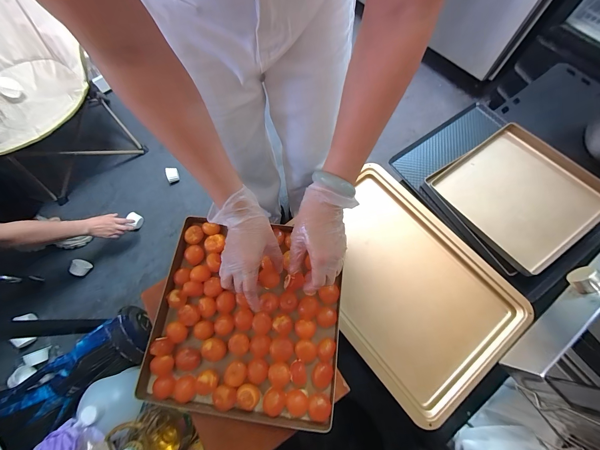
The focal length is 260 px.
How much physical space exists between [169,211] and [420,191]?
3.401 ft

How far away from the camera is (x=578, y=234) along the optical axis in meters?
0.56

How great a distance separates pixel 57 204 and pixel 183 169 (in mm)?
624

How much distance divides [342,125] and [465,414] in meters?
0.59

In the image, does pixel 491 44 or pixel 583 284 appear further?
pixel 491 44

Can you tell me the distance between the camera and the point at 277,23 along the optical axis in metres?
0.38

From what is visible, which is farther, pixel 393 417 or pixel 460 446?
pixel 393 417

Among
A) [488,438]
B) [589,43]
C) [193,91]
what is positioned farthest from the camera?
[589,43]

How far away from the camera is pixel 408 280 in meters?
0.60

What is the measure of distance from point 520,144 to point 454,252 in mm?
350

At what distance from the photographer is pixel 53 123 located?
963 mm

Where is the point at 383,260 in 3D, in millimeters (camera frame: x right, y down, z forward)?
(200, 84, 629)

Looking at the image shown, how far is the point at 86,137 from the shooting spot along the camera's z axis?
123.4cm

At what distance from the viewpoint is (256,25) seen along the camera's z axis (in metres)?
0.37

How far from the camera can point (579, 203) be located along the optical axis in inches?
23.32

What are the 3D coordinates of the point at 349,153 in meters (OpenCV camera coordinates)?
(0.060, -0.087, 0.317)

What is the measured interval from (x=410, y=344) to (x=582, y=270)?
0.30 meters

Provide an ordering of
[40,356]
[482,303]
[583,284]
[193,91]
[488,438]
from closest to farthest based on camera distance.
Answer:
[193,91], [583,284], [488,438], [482,303], [40,356]

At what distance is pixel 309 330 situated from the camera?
0.40m

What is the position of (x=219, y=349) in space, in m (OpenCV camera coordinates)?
(-0.121, 0.186, 0.391)

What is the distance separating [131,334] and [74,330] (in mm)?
183

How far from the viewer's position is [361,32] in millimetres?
277

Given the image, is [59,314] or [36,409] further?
[59,314]
